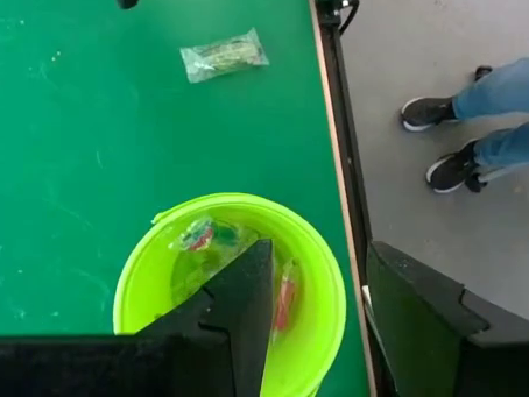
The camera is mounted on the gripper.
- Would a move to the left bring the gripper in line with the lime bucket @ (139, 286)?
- Yes
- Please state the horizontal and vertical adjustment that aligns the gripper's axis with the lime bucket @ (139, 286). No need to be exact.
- 11cm to the left, then 9cm down
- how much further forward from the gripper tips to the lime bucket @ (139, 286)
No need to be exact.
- 12cm
